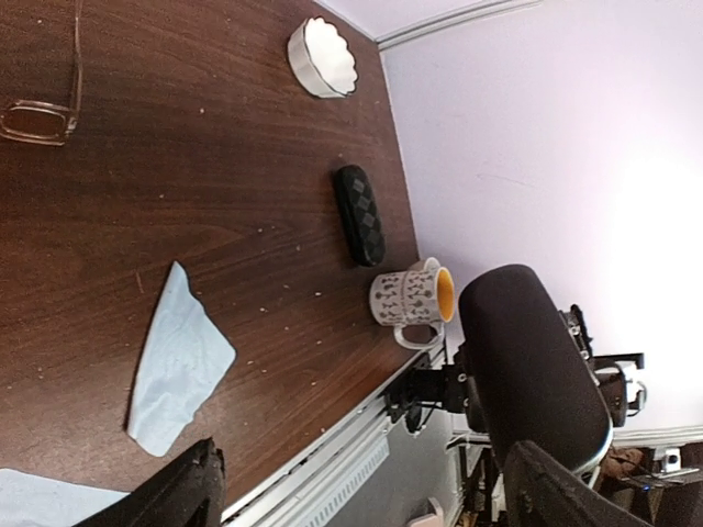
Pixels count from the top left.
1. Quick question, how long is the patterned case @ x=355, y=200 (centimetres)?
15.7 centimetres.
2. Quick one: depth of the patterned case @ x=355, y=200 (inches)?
21.2 inches.
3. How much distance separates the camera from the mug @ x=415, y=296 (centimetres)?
55.2 centimetres.
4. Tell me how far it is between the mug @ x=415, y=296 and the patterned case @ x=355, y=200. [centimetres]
17.0 centimetres.
